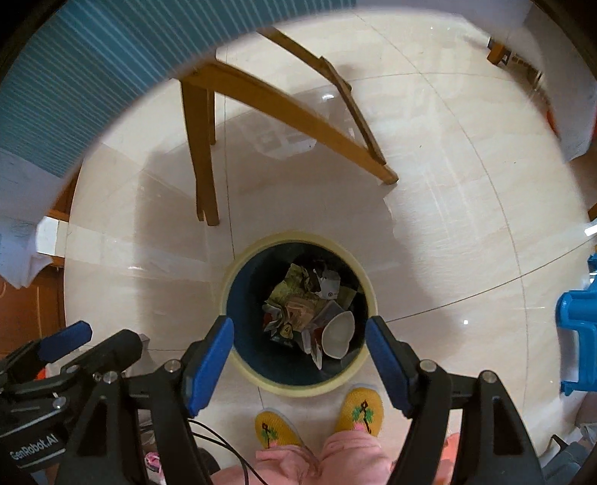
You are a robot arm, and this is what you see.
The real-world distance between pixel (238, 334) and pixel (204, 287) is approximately 0.325 m.
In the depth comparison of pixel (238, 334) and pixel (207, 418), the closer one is pixel (238, 334).
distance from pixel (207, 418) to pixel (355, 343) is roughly 0.581 m
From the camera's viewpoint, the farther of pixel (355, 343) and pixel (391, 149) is pixel (391, 149).
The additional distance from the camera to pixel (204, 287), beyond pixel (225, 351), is 0.526 m.
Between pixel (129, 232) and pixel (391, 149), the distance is 1.009 m.
